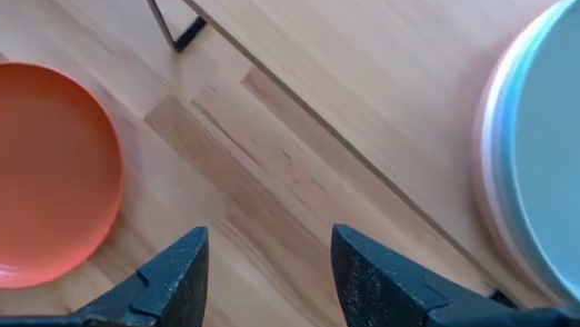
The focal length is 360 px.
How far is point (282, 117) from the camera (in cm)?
35.2
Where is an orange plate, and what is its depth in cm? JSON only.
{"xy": [10, 160], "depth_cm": 33.7}
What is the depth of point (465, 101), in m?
0.204
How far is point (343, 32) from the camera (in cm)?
20.4
